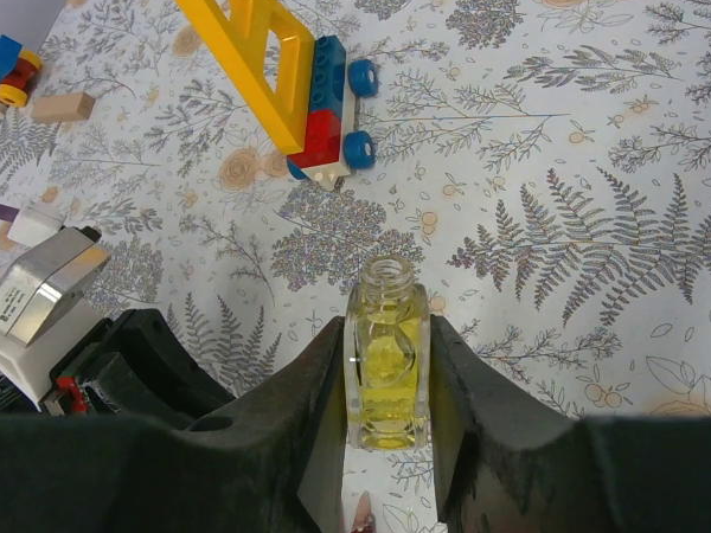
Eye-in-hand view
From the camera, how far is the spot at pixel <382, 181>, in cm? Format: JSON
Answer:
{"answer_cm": 37.2}
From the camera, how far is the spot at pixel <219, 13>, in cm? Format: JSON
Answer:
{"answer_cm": 27.4}
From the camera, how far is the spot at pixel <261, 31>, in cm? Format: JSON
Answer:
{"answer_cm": 31.0}
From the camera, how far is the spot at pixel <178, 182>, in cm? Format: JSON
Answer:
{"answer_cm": 46.2}
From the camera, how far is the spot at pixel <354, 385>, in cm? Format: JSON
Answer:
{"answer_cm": 12.8}
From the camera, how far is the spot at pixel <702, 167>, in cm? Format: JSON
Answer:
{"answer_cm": 28.2}
